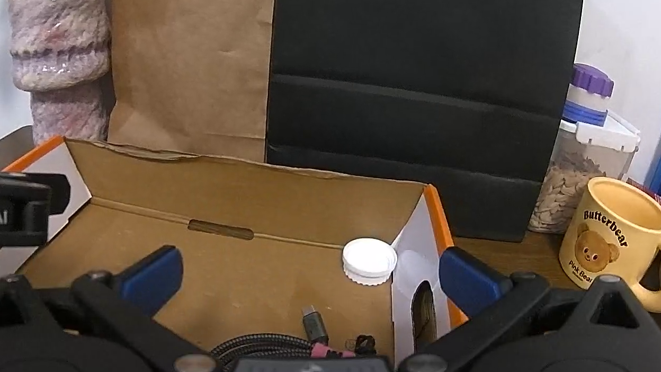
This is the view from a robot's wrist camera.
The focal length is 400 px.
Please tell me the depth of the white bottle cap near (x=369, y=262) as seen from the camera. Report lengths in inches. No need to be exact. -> Close to 11 inches.
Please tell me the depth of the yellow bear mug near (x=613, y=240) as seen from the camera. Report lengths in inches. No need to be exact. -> Close to 10 inches.
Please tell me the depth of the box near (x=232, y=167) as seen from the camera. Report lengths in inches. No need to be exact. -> Close to 12 inches.
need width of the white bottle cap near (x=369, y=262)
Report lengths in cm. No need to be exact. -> 4 centimetres wide.
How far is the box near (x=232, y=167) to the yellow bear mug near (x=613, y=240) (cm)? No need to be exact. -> ~32 centimetres
